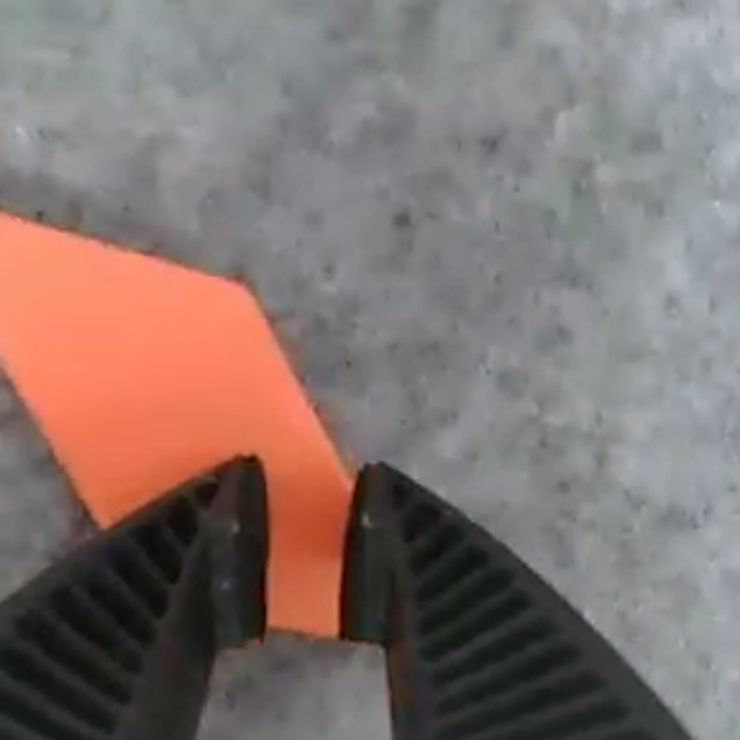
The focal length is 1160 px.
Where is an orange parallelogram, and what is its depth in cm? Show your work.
Pixel: (144, 375)
Edge pixels: (54, 452), (267, 324)
Apparent span = sqrt((267 - 54)^2 + (452 - 324)^2) = 249 px
Physical span ≈ 2.8 cm
Depth = focal length * physical span / apparent span = 1160 * 2.8 / 249 = 13.0 cm
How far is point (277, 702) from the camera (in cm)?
14.1
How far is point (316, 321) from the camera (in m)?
0.140
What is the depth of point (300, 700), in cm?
14.2
